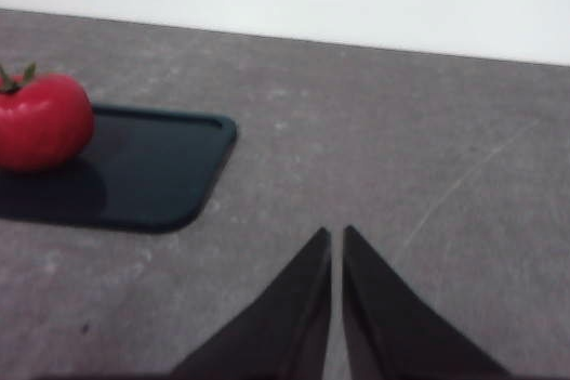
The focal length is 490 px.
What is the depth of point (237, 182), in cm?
38.5
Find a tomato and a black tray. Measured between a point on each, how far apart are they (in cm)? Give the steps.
Tomato: at (34, 120), depth ≈ 33.2 cm
Black tray: at (143, 177), depth ≈ 37.1 cm
Gap in the image plane ≈ 7.2 cm
Depth gap = 37.1 − 33.2 = 3.9 cm
Straight-line distance = √(gap in the image plane² + depth gap²) = √(7.2² + 3.9²) = 8.2 cm
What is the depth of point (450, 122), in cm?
51.8
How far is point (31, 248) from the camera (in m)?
0.302
